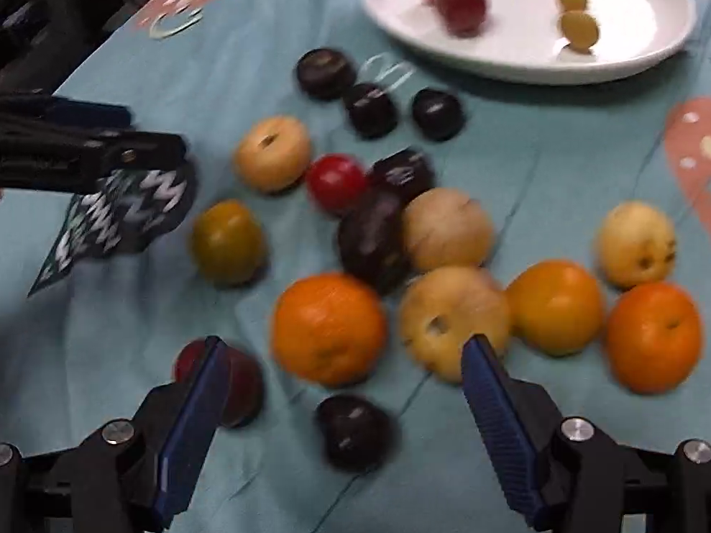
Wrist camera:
To place a cup beside the orange located at x=328, y=324 on the side away from the tan fruit located at x=452, y=305, should it go right or left of the orange located at x=328, y=324 in the image? left
Rotate this picture by 180°. Which side is the orange located at x=328, y=324 on relative to the tan fruit located at x=452, y=305, right or left? right
